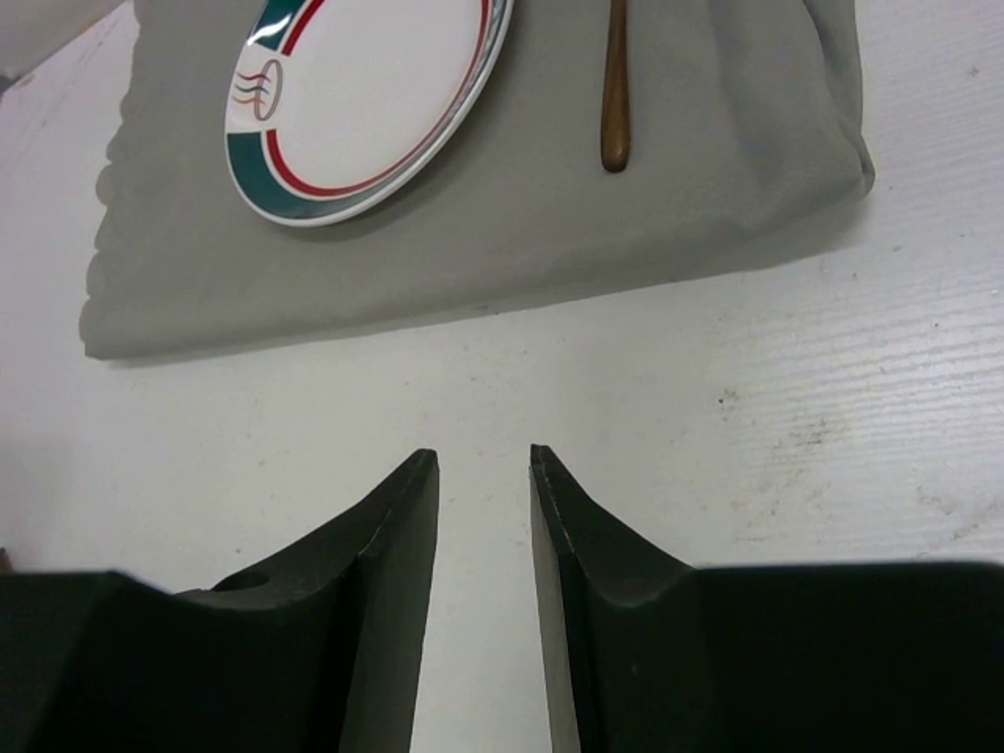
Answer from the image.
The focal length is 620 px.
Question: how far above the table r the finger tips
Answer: about 10.1 cm

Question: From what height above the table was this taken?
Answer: about 22.9 cm

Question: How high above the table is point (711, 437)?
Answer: about 0.0 cm

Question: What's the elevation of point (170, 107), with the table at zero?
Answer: about 2.0 cm

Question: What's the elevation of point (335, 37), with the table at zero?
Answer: about 1.6 cm

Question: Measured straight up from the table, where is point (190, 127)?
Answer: about 1.8 cm

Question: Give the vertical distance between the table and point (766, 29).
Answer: about 3.1 cm

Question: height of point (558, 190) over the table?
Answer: about 1.5 cm

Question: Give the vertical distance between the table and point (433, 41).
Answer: about 1.6 cm

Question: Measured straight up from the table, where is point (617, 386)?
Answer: about 0.0 cm

